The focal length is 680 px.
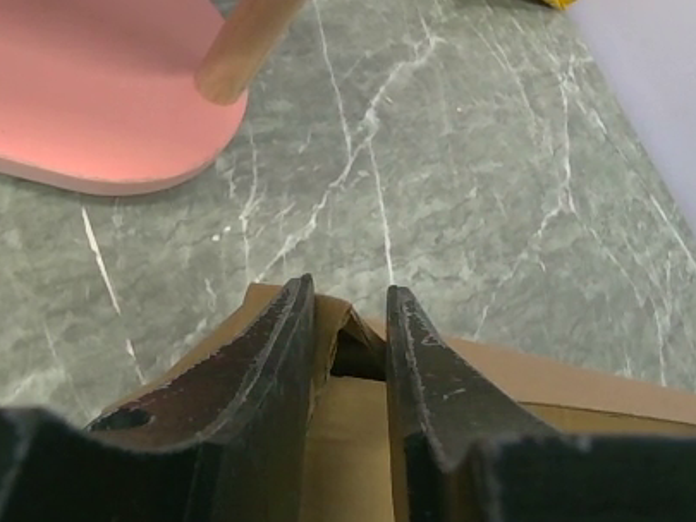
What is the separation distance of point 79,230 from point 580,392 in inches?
10.69

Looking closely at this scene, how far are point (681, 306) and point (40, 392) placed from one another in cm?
56.2

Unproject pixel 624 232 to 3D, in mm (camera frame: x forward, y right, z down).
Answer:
(639, 268, -27)

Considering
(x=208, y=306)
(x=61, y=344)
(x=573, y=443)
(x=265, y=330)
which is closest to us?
(x=573, y=443)

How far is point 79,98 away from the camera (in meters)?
0.366

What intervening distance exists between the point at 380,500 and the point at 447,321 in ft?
0.973

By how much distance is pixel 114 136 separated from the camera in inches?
14.50

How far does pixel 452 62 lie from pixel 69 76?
35.3 cm

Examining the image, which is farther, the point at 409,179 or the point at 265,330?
the point at 409,179

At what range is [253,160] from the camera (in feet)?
1.461

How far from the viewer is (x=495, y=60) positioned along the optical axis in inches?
25.35

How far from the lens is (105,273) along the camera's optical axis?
366 millimetres

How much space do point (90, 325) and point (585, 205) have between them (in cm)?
45.4

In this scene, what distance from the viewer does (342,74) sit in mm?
523

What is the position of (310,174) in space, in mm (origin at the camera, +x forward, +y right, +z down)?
(466, -26, -60)

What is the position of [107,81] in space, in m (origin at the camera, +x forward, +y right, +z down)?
(0.379, -0.135, -0.101)

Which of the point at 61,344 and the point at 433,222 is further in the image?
the point at 433,222

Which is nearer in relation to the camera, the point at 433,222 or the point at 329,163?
the point at 329,163

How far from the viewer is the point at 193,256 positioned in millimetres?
396

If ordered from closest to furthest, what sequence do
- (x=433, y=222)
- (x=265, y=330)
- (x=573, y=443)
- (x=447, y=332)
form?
1. (x=573, y=443)
2. (x=265, y=330)
3. (x=447, y=332)
4. (x=433, y=222)

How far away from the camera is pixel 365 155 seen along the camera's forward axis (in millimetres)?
499

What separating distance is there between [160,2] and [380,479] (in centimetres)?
34.7

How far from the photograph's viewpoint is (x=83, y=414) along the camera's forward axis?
1.095 feet
